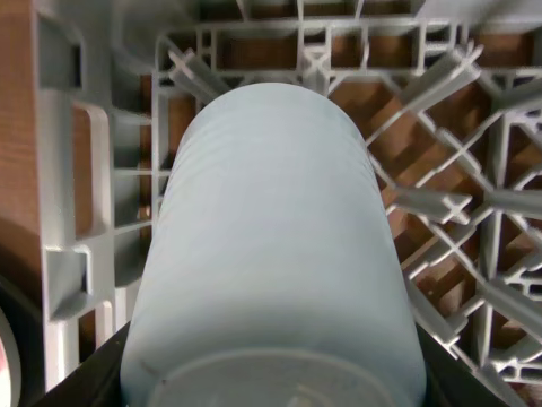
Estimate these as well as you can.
Looking through the camera, pixel column 517, row 279 is about 8.2 inches away.
The 3D distance between pixel column 288, row 373 and pixel column 107, row 25 comes to 7.0 inches.
The distance from pixel column 510, row 87 to pixel column 32, row 349 is 14.1 inches.
